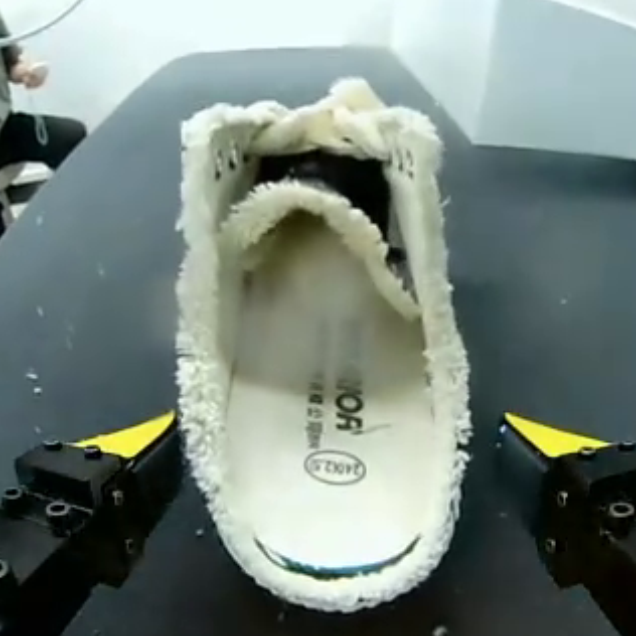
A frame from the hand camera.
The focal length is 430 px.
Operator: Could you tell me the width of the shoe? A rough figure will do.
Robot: 75 mm
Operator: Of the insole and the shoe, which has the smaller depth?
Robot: the insole
